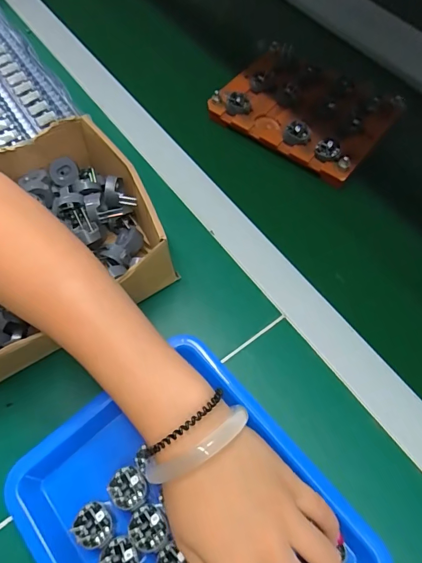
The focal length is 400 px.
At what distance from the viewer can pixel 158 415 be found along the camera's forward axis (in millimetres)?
215

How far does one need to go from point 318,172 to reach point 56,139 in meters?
0.269

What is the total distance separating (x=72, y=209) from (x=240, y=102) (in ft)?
0.779

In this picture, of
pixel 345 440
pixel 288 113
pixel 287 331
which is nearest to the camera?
pixel 345 440

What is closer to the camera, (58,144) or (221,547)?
(221,547)

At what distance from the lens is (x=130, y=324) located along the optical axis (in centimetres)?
23.0

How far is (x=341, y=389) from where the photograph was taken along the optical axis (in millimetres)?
322

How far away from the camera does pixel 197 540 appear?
0.215 meters

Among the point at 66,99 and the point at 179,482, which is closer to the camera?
the point at 179,482

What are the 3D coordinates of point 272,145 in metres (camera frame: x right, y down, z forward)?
(0.068, -0.151, 0.443)

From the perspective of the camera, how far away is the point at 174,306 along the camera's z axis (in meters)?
0.361

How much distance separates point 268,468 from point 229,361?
11.6 cm

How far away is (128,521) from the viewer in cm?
27.7

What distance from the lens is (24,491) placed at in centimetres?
28.1

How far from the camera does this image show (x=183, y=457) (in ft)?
0.701

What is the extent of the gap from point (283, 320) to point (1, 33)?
0.482 m

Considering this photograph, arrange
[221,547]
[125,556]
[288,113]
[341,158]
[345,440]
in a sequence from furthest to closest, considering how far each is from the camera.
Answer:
[288,113] > [341,158] > [345,440] > [125,556] > [221,547]

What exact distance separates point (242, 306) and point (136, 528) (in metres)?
0.189

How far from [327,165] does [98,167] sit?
0.782 ft

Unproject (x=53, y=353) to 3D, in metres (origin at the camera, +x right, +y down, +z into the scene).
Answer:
(-0.134, 0.062, 0.339)

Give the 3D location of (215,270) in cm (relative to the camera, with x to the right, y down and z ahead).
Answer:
(0.5, -1.1, 38.1)

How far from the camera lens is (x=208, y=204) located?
0.405 m

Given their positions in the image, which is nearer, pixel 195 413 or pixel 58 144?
pixel 195 413
